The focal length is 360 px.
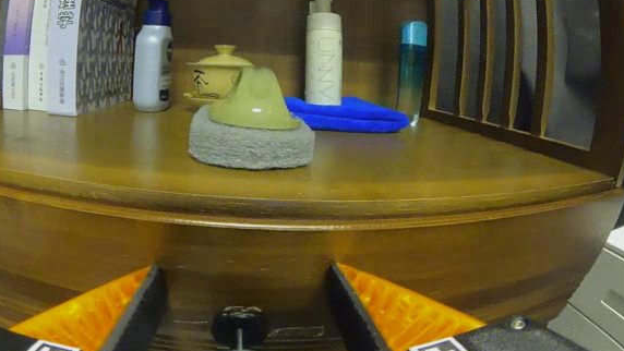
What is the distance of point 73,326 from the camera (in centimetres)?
8.9

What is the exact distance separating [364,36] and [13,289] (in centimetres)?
51.4

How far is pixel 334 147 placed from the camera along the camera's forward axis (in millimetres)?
263

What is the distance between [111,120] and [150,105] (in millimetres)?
68

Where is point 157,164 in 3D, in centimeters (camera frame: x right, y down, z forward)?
(-8.1, -0.5, 17.7)

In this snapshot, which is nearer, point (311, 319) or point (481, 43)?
point (311, 319)

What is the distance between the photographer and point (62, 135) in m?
0.204

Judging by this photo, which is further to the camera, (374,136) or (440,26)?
(440,26)

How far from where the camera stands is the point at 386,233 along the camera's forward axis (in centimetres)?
15.6

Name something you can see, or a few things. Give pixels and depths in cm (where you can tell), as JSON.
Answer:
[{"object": "blue cap", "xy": [158, 12], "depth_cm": 30.7}, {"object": "white pump bottle", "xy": [322, 46], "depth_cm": 38.5}, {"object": "tabletop", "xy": [83, 156], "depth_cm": 16.9}, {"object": "slim teal bottle", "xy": [412, 68], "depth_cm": 40.6}, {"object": "folded blue cloth", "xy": [348, 113], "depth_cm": 33.7}, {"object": "drawer knob", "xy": [239, 347]}]

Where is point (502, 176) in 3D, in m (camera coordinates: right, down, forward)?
(0.126, 0.006, 0.212)

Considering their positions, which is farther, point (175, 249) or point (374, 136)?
point (374, 136)

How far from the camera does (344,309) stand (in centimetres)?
13.4

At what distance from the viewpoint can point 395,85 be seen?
50.9 cm

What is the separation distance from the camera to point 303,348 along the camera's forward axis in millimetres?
171

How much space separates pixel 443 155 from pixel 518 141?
120mm

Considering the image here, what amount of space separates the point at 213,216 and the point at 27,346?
9.5cm

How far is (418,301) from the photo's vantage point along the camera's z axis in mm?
122
